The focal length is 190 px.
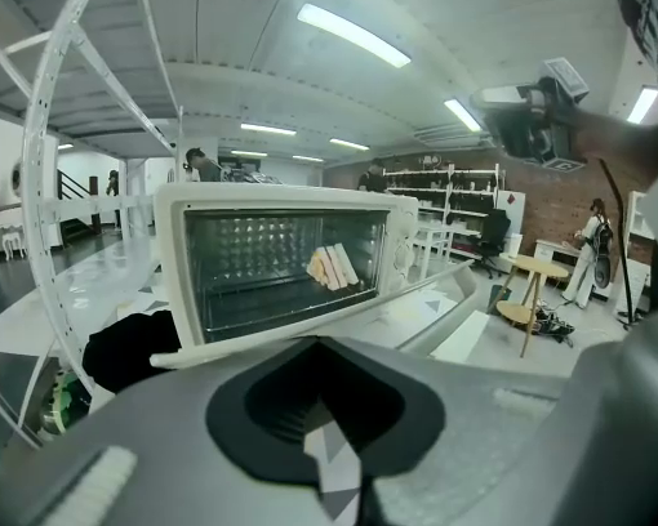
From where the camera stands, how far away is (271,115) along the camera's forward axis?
11.529ft

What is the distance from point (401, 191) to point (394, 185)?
1.153 feet

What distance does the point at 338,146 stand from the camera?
470.3 cm

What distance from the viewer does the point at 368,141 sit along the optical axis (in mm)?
4431

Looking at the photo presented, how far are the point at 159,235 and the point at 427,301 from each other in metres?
0.607

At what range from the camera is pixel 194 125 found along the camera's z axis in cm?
342.2

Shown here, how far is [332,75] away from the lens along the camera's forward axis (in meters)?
2.119

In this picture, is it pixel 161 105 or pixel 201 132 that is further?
pixel 201 132

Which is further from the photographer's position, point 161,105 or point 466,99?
point 466,99

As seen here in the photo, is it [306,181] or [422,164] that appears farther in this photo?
[306,181]

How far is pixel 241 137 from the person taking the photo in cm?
416.0

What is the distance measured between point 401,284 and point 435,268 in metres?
3.220

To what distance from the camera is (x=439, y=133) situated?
138.22 inches

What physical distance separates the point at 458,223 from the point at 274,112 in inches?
185.46

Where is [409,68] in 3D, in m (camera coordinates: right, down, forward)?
(1.144, -2.550, 1.765)

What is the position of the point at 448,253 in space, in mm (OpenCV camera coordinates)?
(1875, -119, 2818)

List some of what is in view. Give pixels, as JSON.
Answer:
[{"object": "rack", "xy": [248, 294]}]

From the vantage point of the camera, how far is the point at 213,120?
11.077 feet
